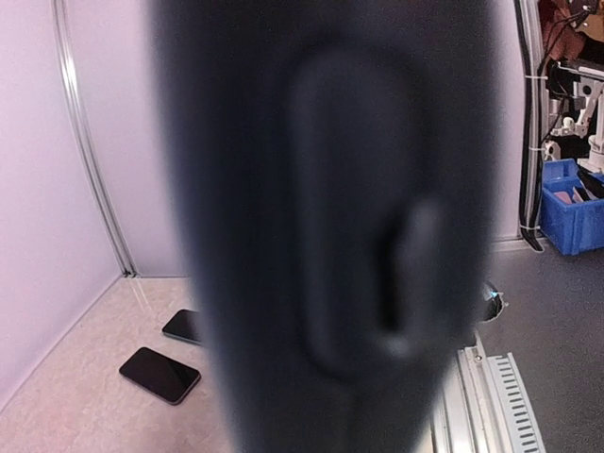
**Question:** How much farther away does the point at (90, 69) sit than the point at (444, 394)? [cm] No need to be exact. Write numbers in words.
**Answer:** twenty-seven centimetres

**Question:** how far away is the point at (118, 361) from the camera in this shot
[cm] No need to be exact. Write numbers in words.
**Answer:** fifty centimetres

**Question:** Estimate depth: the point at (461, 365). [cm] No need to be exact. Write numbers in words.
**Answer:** thirty-nine centimetres

